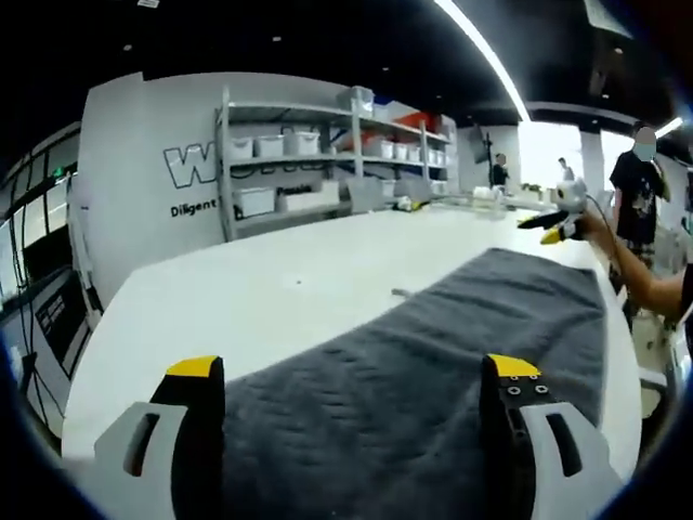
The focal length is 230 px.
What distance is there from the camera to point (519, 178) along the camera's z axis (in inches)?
170.24

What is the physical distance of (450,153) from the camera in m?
4.464

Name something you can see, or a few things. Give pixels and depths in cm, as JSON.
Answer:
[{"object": "metal shelf", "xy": [292, 159], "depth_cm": 207.5}, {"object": "white table", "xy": [282, 293], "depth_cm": 39.7}, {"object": "towel", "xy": [433, 368], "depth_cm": 19.8}]

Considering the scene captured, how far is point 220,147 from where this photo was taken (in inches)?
77.60

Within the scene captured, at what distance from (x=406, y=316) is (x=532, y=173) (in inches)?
237.10

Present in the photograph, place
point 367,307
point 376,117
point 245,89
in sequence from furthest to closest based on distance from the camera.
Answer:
point 376,117 > point 245,89 > point 367,307

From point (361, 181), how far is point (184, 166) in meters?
1.960

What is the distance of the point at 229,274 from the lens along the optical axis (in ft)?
1.660

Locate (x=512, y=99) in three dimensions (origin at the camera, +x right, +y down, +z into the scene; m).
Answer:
(2.769, -2.741, 2.474)

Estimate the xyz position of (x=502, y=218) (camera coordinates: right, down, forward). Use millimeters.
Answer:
(815, -218, 1031)

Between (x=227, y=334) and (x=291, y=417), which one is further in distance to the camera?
(x=227, y=334)

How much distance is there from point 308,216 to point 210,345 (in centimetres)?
275.5

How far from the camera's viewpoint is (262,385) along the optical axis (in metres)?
0.189

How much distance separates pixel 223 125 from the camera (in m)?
1.508

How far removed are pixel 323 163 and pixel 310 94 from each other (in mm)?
1068

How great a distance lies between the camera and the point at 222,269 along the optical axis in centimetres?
54.8

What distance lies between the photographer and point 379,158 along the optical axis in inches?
111.42

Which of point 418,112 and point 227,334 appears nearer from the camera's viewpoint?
point 227,334
